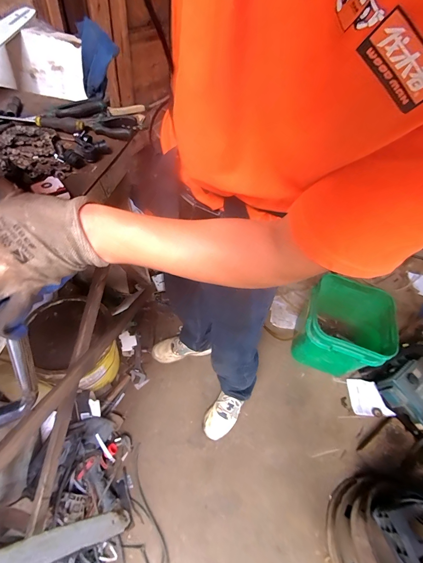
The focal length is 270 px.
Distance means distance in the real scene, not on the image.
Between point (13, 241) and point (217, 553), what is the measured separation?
107.8 centimetres

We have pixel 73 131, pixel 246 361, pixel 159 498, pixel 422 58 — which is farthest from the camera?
pixel 159 498

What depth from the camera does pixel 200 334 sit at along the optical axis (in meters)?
1.000

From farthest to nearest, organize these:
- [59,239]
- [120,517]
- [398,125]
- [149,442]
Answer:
[149,442], [120,517], [59,239], [398,125]

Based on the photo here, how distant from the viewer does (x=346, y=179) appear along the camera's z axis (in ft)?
0.715

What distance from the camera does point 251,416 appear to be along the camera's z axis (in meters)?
1.080

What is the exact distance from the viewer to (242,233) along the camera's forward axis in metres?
0.299

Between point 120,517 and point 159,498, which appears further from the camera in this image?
point 159,498

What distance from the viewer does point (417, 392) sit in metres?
1.052

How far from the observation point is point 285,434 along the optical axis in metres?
1.058

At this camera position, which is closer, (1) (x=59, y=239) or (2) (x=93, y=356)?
(1) (x=59, y=239)

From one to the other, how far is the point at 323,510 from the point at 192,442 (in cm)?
49.6

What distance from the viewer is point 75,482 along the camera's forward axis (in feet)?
2.886

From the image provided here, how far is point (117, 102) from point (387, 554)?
1.734 meters

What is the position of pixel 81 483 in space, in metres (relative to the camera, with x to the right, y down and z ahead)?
(-0.427, 0.666, 0.882)

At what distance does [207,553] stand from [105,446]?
0.454 metres

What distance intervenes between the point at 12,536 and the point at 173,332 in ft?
2.584

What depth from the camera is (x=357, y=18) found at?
14.0 cm

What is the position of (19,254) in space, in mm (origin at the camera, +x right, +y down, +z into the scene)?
(-174, -24, 244)

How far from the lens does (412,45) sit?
13.9cm

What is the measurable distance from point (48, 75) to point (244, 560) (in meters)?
1.488

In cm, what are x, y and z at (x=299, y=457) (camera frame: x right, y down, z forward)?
(33.0, 66.0, 100.7)

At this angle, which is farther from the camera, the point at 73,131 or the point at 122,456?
the point at 122,456
